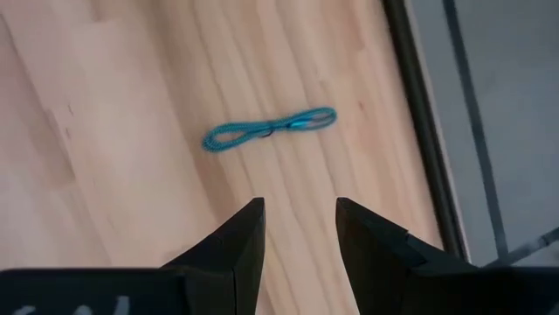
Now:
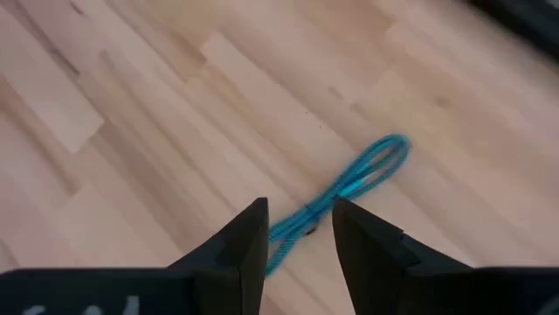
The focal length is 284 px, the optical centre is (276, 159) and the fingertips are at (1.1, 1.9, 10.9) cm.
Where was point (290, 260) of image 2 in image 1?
[243, 147]
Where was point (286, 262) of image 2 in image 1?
[240, 147]
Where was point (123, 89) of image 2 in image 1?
out of view
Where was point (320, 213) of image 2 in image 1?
[277, 128]
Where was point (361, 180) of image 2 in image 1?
[304, 122]
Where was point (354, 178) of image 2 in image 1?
[301, 119]
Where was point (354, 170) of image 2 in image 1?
[303, 115]
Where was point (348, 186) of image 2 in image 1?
[296, 122]
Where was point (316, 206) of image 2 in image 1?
[275, 124]
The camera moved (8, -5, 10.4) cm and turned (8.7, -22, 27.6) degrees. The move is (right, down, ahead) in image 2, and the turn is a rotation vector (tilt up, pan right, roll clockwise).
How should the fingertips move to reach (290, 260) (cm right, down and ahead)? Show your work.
Match in image 1: (243, 147)
Lens distortion: small
With the camera's turn undone = (243, 147) rotated by (-8.7, 22, -27.6) degrees = (359, 180)
Shift in y = 180 − 260 = -80 px
Pixels from centre = 180 − 159 = 21 px
Depth = (focal length × move down − pixels from centre × move ahead) ÷ shift = (284 × (-5) − 21 × 10.4) ÷ (-80) = (-1420 − 218.4) ÷ (-80) = -1638.4 ÷ (-80) = 20.5 cm
Right of the camera = (x − centre x) × depth ÷ focal length = (290 − 276) × 20.5 ÷ 284 = 1.0 cm
Down from the camera = (y − centre y) × depth ÷ focal length = (260 − 159) × 20.5 ÷ 284 = 7.3 cm
Offset = (right, down, depth) − fingertips = (1.0, 7.3, 20.5) − (1.1, 1.9, 10.9) = (-0.1, 5.4, 9.6) cm
Would closing now pinch that exact spot? no
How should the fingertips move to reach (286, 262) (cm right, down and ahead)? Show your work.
Match in image 1: (240, 147)
Lens distortion: small
With the camera's turn undone = (240, 147) rotated by (-8.7, 22, -27.6) degrees = (356, 181)
Shift in y = 181 − 262 = -81 px
Pixels from centre = 181 − 159 = 22 px
Depth = (focal length × move down − pixels from centre × move ahead) ÷ shift = (284 × (-5) − 22 × 10.4) ÷ (-81) = (-1420 − 228.8) ÷ (-81) = -1648.8 ÷ (-81) = 20.4 cm
Right of the camera = (x − centre x) × depth ÷ focal length = (286 − 276) × 20.4 ÷ 284 = 0.7 cm
Down from the camera = (y − centre y) × depth ÷ focal length = (262 − 159) × 20.4 ÷ 284 = 7.4 cm
Offset = (right, down, depth) − fingertips = (0.7, 7.4, 20.4) − (1.1, 1.9, 10.9) = (-0.4, 5.5, 9.5) cm
Would closing now pinch that exact spot? no
